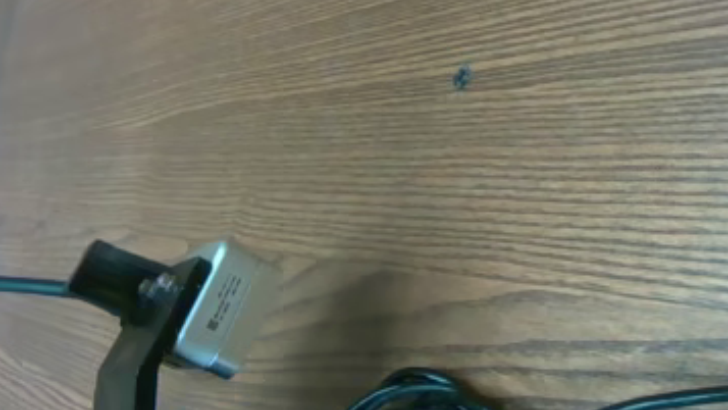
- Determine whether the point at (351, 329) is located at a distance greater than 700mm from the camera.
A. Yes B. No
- B. No
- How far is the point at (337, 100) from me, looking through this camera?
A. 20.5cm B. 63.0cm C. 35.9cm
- C. 35.9cm
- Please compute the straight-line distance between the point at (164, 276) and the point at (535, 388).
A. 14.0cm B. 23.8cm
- A. 14.0cm
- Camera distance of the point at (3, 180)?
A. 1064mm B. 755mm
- B. 755mm
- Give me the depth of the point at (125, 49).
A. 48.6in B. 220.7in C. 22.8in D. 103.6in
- C. 22.8in
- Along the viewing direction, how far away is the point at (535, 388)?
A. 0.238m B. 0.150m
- A. 0.238m
